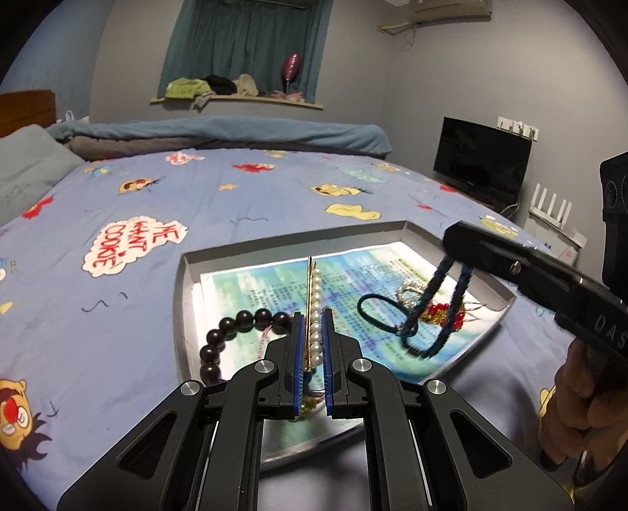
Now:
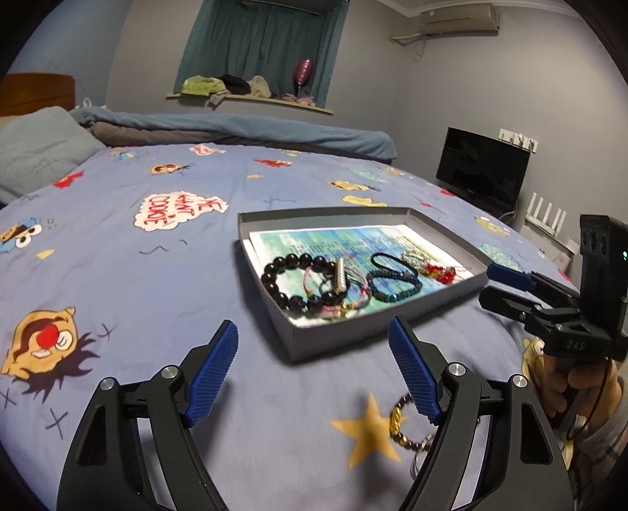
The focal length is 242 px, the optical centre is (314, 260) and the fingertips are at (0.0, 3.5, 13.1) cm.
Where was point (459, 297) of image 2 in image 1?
[471, 353]
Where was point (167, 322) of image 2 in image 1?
[101, 408]
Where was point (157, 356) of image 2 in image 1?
[94, 450]
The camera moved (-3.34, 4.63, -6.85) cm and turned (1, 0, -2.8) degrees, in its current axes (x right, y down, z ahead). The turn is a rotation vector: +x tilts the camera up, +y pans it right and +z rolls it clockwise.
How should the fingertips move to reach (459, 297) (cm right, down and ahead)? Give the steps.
Same point in image 1: (471, 353)
Lens distortion: too large to triangulate
Estimated depth ~ 23.0 cm
Right of the camera ~ 16.0 cm
Down from the camera ~ 4.1 cm
Offset = (right, down, depth) - fingertips = (16.0, 4.1, 23.0) - (0.0, 3.5, 13.1) = (16.0, 0.6, 9.9) cm
Is that point where the fingertips would close? no
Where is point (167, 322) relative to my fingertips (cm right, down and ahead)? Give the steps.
Same point in image 1: (101, 408)
Lens distortion: too large to triangulate
Estimated depth ~ 15.5 cm
Right of the camera ~ -11.2 cm
Down from the camera ~ 4.7 cm
Offset = (right, down, depth) - fingertips = (-11.2, 4.7, 15.5) - (0.0, 3.5, 13.1) = (-11.2, 1.2, 2.4) cm
Is that point where the fingertips would close? no
